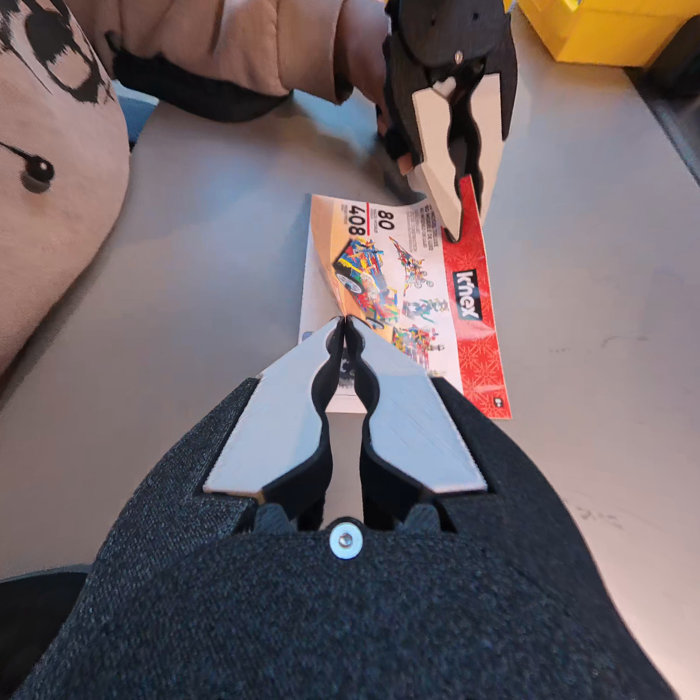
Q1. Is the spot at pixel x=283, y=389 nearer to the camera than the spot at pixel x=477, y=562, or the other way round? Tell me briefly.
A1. The closer one is the spot at pixel x=477, y=562.

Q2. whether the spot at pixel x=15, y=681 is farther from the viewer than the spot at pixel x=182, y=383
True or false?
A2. False

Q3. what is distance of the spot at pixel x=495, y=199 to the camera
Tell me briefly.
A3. I'd say 11.3 inches.

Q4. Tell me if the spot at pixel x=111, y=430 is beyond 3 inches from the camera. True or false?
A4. True

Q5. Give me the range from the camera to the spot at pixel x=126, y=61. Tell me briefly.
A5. 11.3 inches, roughly.

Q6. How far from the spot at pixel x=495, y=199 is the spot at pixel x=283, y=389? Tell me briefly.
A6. That's roughly 11.7 inches.

